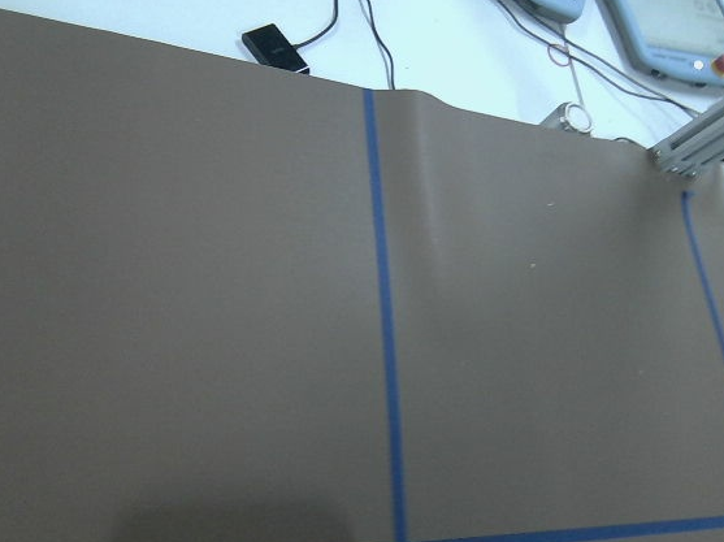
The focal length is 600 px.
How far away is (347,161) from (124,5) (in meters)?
0.314

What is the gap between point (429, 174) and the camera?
21.96 inches

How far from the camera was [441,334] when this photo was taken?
0.499 metres

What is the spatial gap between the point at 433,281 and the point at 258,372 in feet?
0.568

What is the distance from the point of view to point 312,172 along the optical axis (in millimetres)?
510

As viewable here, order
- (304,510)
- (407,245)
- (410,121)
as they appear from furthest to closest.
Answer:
(410,121)
(407,245)
(304,510)

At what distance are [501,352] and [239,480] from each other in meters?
0.241

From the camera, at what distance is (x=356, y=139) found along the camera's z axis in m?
0.541

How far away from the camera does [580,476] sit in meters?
0.499

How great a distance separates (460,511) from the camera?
1.470 feet

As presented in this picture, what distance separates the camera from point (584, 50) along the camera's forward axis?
87.9cm

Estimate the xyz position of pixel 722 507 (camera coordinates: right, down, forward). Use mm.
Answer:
(322, 212, 546)

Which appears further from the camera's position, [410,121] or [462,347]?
[410,121]

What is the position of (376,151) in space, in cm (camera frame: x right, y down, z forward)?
(1.3, -10.8, 54.5)

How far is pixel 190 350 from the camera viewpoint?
1.361ft

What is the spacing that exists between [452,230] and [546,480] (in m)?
0.222

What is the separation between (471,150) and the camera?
0.591 metres

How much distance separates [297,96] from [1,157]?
0.239 metres

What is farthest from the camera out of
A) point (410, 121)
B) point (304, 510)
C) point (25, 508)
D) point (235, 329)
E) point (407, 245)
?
point (410, 121)

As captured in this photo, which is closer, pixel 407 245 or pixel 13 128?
pixel 13 128

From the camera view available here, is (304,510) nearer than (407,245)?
Yes

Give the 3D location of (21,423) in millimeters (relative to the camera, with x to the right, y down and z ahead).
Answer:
(-206, 92, 360)

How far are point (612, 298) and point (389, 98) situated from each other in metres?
0.289
